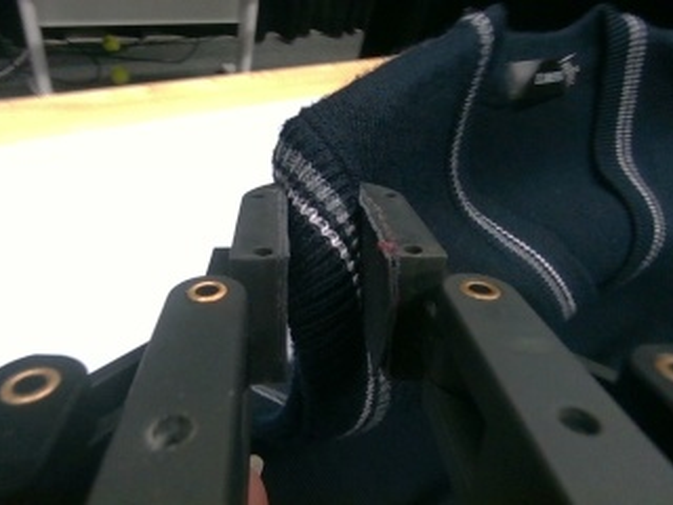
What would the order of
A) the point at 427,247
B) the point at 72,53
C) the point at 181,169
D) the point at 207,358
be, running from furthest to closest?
the point at 72,53 > the point at 181,169 > the point at 427,247 > the point at 207,358

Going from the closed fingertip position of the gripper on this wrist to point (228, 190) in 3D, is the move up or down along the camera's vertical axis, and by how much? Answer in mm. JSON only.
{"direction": "up", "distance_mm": 41}

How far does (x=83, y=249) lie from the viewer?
25.8 centimetres

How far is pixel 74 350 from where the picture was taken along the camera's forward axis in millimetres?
213

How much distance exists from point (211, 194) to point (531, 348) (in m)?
0.28

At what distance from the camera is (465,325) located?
7.2 centimetres

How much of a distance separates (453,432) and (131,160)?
1.037ft

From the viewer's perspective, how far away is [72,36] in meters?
1.67

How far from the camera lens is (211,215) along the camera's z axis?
0.31 meters

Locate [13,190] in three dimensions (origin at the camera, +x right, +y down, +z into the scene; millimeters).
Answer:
(-208, -40, 275)

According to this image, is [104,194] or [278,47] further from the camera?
[278,47]

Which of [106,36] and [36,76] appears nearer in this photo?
[36,76]

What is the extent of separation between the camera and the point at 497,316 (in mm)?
74

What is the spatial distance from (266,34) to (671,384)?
8.149 ft

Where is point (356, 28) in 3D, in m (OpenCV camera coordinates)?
(0.108, -1.253, 2.567)

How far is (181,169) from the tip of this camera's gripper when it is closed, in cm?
25.7

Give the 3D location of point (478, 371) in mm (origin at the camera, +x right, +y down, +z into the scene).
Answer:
(20, 17, 66)

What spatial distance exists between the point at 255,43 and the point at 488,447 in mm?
2429

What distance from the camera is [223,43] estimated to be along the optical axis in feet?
6.54

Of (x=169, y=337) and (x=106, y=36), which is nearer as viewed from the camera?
(x=169, y=337)

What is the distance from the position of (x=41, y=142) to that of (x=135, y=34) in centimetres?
177.3

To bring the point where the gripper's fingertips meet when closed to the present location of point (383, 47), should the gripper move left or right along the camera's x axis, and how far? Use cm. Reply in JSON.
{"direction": "right", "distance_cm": 15.7}

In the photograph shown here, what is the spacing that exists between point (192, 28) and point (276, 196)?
199.6 cm

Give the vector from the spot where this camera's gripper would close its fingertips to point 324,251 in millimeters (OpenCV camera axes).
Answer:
(2, 4, 4)

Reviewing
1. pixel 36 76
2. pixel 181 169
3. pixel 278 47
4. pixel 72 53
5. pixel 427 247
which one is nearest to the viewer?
pixel 427 247

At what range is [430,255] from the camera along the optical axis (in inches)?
3.47

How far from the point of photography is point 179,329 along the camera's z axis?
0.07 meters
